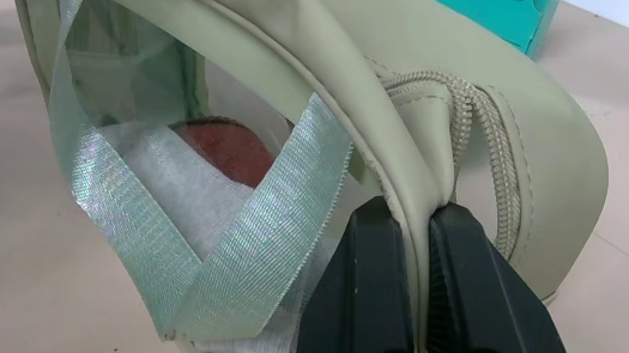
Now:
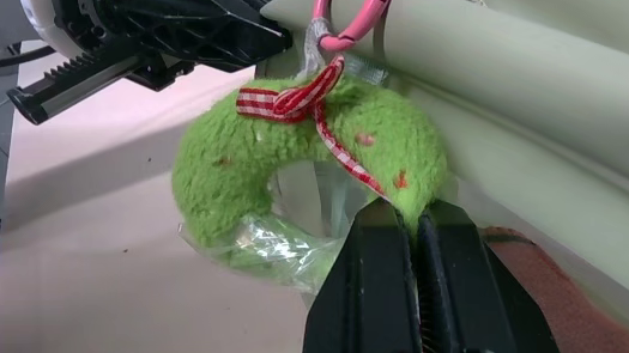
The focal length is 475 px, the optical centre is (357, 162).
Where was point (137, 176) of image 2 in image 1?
out of view
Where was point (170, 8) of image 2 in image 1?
out of view
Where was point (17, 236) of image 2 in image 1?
out of view
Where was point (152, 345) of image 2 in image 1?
out of view
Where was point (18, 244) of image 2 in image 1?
out of view
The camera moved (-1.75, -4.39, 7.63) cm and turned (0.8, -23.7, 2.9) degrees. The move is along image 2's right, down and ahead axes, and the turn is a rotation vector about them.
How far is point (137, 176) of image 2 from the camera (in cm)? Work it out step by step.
Same point in image 1: out of view, so can't triangulate
Depth: about 33.6 cm
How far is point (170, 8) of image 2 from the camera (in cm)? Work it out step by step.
Same point in image 1: out of view, so can't triangulate
Depth: about 14.3 cm
